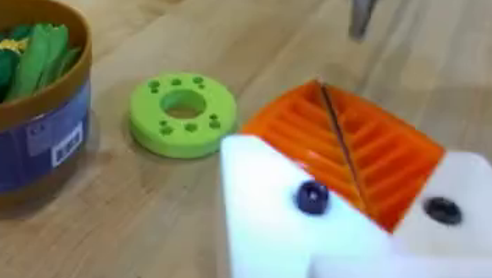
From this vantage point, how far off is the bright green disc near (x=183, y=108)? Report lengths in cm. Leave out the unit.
42.9
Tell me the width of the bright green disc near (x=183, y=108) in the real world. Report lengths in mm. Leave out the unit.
84
